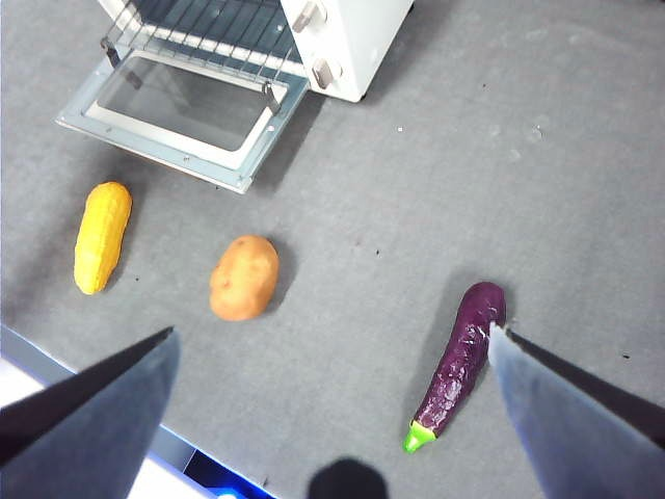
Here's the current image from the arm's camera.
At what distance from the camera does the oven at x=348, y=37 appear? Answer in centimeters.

Depth: 45.7 centimeters.

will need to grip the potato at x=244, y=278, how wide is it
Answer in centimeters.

6.7 centimeters or so.

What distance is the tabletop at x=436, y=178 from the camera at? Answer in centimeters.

Depth: 51.8 centimeters.

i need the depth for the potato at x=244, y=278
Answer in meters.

The depth is 0.460 meters.

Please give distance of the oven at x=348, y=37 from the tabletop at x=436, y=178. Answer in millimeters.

My estimate is 172 millimeters.

